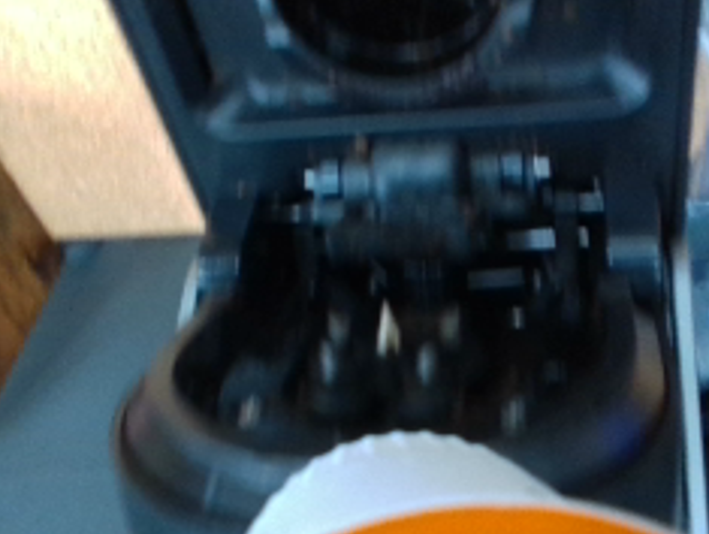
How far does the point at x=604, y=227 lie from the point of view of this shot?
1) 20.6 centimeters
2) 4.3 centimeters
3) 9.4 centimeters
1)

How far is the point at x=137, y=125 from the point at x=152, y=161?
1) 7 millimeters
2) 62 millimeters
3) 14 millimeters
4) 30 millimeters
4)

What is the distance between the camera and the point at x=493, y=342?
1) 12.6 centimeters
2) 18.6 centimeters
2)

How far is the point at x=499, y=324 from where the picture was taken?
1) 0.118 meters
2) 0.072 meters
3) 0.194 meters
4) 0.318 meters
3)

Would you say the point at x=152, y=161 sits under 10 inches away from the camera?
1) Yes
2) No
2)

